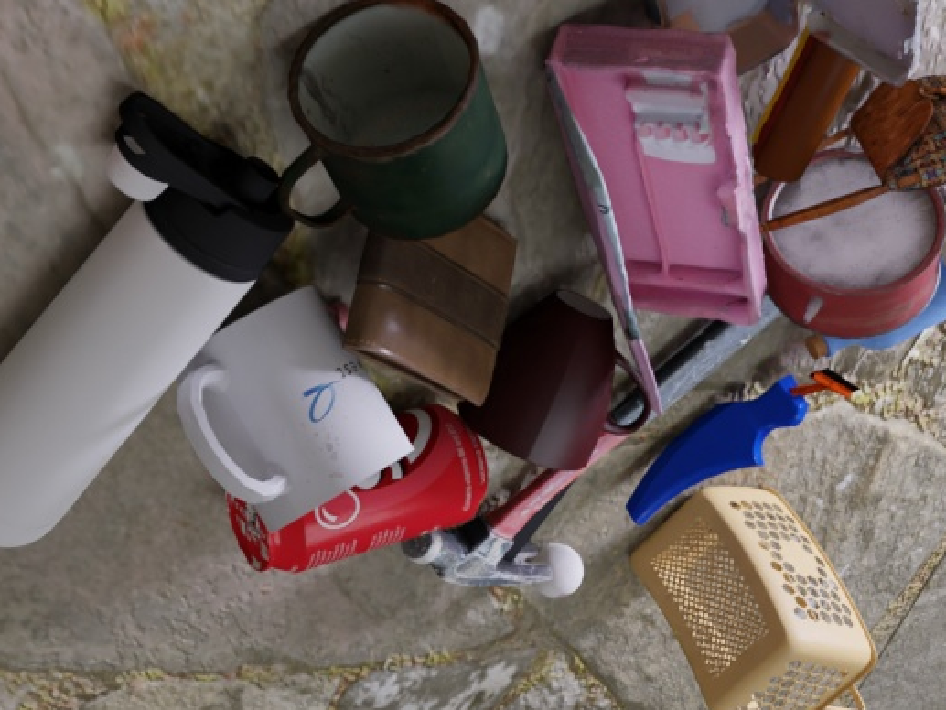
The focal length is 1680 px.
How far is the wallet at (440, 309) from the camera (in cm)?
86.7
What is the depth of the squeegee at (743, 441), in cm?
121.8
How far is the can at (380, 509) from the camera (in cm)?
98.7
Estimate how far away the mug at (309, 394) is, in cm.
82.8
